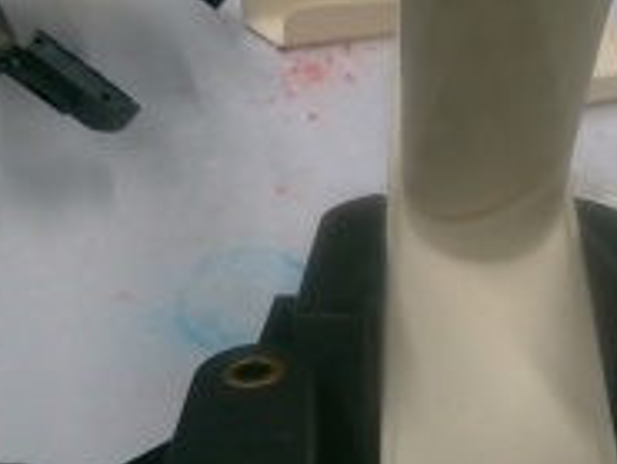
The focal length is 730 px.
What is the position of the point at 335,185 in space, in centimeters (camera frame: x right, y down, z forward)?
(1.1, -1.8, 28.4)

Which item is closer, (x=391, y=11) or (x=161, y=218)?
(x=161, y=218)

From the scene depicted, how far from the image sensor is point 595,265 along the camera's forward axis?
0.09m

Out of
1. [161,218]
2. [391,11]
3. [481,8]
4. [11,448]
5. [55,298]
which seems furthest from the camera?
[391,11]

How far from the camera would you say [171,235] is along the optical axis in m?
0.27

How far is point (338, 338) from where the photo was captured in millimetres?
78

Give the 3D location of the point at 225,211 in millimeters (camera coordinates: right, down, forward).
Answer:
(-29, -7, 276)

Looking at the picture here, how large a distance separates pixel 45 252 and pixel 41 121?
0.07 m

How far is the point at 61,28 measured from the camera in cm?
35.4

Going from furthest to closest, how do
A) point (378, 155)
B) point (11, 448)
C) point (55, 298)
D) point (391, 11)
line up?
point (391, 11) → point (378, 155) → point (55, 298) → point (11, 448)

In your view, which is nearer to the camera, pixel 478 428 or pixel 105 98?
pixel 478 428

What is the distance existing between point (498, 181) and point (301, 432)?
0.04m

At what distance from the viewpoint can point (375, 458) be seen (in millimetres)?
79

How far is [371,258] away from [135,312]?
17.0 centimetres

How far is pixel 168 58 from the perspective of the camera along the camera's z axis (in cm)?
34.1

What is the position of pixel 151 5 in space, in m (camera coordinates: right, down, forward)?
(-0.075, -0.111, 0.369)

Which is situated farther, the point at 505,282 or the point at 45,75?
the point at 45,75

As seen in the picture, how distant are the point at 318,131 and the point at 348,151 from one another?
17 mm

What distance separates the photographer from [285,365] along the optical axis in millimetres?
74

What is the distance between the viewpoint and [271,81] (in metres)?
0.33

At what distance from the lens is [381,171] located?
28.9 cm

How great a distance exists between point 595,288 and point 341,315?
0.04 metres

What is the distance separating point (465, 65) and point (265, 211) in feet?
0.66
